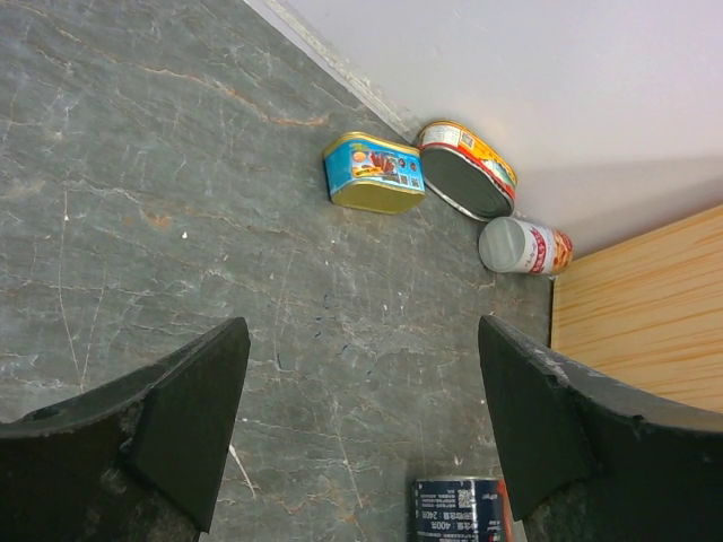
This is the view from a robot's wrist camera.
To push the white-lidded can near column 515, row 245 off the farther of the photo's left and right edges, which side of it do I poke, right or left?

right

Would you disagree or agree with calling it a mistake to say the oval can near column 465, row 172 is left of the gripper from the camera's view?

agree

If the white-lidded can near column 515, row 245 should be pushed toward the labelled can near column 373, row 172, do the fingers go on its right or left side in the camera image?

right

